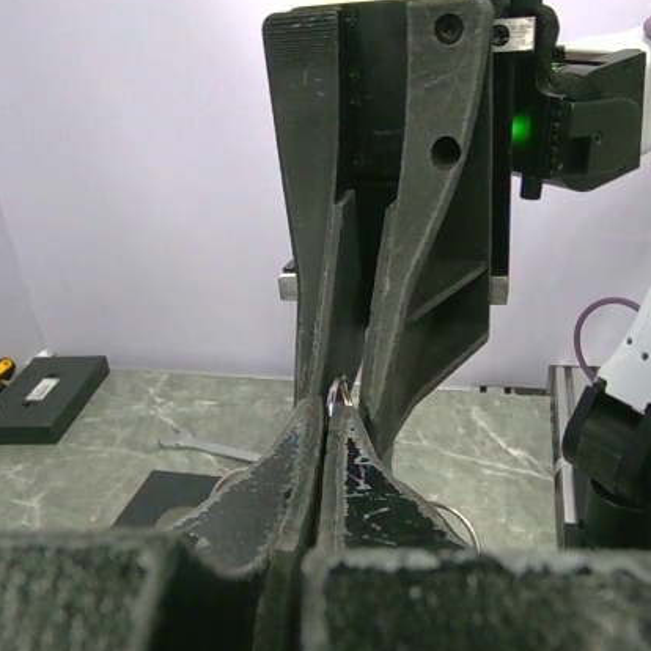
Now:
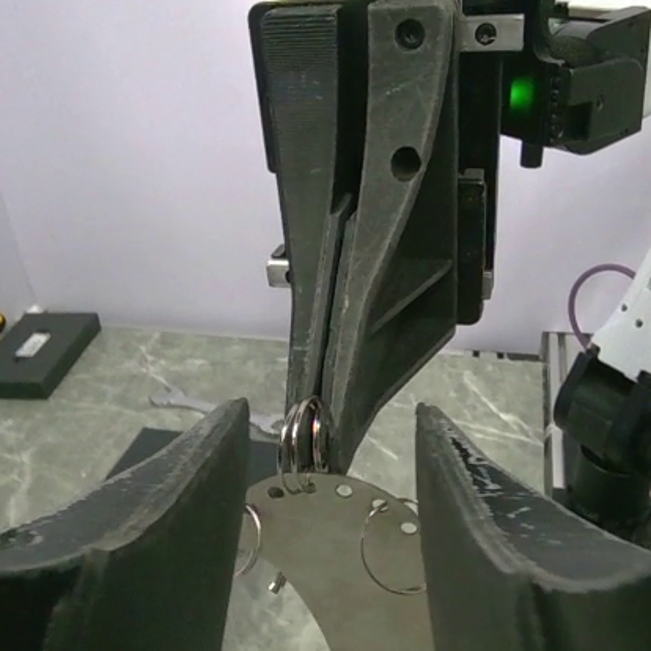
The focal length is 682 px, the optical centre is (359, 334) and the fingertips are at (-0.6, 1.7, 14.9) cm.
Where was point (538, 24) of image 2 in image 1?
[542, 57]
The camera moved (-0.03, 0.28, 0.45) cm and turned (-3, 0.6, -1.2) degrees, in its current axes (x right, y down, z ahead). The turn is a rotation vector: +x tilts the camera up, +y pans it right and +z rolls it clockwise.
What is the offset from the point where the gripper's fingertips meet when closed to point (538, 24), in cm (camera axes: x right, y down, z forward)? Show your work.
Same point in image 1: (542, 57)
Lens distortion: too large to triangulate
Depth by eye ≈ 27.3 cm
Right of the camera = (x - centre x) * depth / focal length = (538 - 359) * 27.3 / 682 = 7.2 cm
Down from the camera = (y - centre y) * depth / focal length = (24 - 334) * 27.3 / 682 = -12.4 cm
From the fingertips = (right, down, depth) - fingertips = (7.2, -12.4, 27.3) - (-0.6, 1.7, 14.9) = (7.8, -14.1, 12.4) cm
Between the fingers? no
